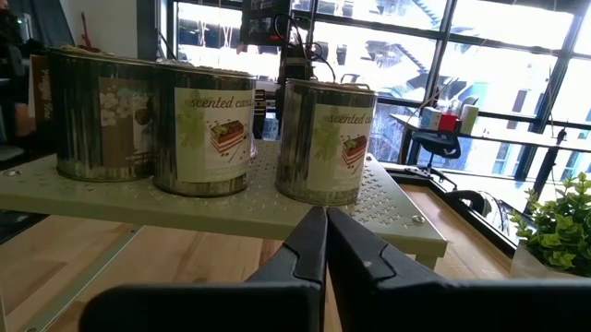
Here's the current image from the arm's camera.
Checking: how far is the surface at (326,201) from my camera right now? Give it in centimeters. 23.6
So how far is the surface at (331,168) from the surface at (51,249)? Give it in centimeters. 38.9
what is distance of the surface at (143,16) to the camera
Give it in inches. 25.9
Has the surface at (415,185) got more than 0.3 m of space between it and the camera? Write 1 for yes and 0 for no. 1
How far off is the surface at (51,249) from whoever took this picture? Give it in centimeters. 37.9
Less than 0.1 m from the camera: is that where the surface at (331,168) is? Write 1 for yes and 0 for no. 0
